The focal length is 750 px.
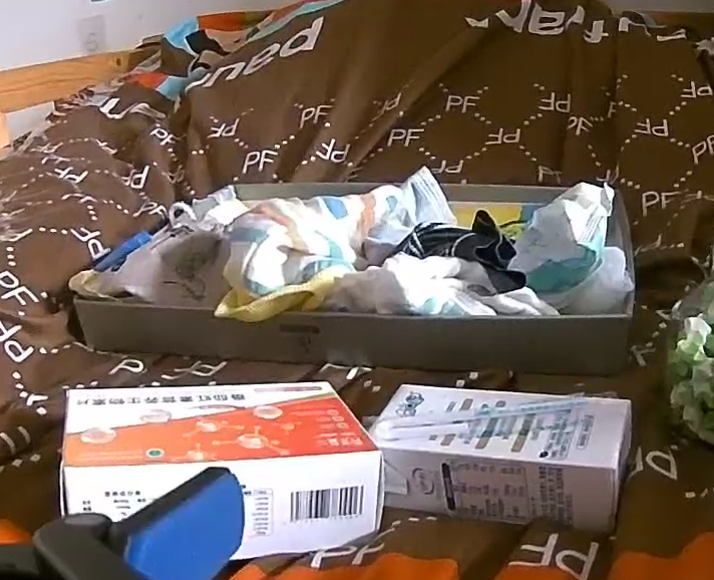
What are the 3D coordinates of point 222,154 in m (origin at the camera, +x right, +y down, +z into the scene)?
(-0.141, -0.139, 0.752)

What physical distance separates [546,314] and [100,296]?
282 millimetres

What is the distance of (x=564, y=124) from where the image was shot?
70.4 cm

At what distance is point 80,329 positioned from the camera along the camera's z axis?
494 mm

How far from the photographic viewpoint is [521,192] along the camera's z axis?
0.609m

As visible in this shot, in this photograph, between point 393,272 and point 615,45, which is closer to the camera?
point 393,272

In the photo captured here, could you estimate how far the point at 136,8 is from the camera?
135.1 centimetres

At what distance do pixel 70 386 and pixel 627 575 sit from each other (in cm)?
31.7

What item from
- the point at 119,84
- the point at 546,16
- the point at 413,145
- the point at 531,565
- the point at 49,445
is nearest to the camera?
the point at 531,565

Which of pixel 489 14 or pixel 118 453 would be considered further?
pixel 489 14

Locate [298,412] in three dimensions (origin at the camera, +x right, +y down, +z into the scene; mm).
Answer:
(-26, 53, 322)

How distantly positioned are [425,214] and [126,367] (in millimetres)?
220

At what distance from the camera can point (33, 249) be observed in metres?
0.519

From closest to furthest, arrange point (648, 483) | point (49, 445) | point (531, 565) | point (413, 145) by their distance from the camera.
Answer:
point (531, 565) → point (648, 483) → point (49, 445) → point (413, 145)

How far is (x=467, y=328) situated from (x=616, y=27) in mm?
584

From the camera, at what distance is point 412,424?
0.331 metres

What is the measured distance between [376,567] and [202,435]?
0.087 metres

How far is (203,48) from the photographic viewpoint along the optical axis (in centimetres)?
114.8

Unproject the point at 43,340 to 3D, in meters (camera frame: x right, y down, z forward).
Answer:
(-0.211, 0.033, 0.466)

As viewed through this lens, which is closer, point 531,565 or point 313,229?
point 531,565

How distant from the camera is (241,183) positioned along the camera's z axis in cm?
72.0

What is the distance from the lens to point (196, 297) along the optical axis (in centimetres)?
48.1

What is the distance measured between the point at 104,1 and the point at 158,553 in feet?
4.875
